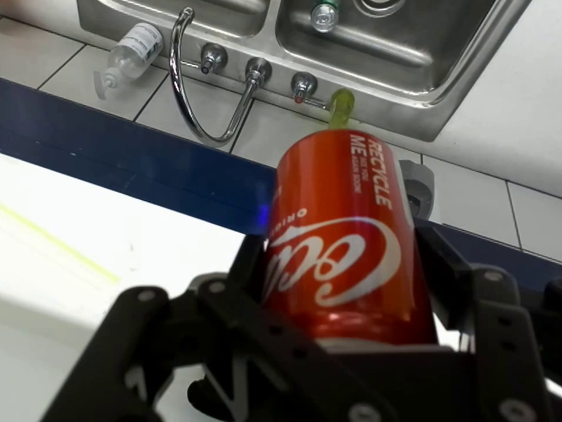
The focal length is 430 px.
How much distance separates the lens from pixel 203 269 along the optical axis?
33.9cm

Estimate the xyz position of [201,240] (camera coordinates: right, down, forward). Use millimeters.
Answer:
(-58, 22, 311)

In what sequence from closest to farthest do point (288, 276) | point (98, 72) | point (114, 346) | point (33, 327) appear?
point (114, 346) → point (288, 276) → point (33, 327) → point (98, 72)

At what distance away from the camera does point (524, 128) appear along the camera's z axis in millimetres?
913

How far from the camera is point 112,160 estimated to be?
1.012 ft

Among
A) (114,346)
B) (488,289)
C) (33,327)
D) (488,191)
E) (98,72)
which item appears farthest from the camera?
(488,191)

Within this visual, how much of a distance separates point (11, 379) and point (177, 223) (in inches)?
13.54

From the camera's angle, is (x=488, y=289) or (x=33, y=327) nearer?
(x=488, y=289)

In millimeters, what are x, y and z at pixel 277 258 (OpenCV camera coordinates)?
(-1, 16, 147)

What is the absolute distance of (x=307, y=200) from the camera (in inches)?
6.06

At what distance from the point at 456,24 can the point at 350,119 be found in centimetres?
27.4

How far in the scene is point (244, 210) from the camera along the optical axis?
31.1cm

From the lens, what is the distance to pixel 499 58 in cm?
82.1

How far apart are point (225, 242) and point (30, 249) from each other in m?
0.194

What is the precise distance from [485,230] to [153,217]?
30.73 inches

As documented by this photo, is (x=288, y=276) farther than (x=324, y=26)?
No

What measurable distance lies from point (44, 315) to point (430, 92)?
0.804 m

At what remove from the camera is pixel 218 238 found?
30.6 cm

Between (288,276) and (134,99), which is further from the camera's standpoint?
(134,99)

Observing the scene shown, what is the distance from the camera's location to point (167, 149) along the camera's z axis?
1.085 ft

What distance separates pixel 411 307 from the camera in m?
0.129

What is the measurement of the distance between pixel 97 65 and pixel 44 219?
0.720 m

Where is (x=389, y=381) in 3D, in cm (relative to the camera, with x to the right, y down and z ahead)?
(2.2, 3.4, 8.8)
